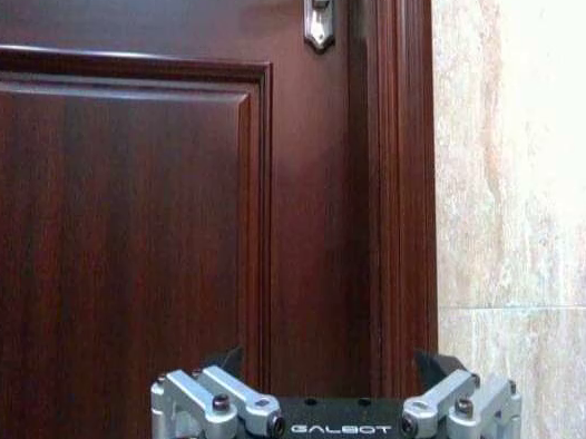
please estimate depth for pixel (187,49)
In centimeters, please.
53.0 cm
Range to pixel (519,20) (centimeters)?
46.2 cm
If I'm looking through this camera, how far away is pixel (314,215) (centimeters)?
52.3 cm
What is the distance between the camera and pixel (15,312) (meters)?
0.489 m
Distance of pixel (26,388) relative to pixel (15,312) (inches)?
3.0 in
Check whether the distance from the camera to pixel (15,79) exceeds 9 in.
Yep
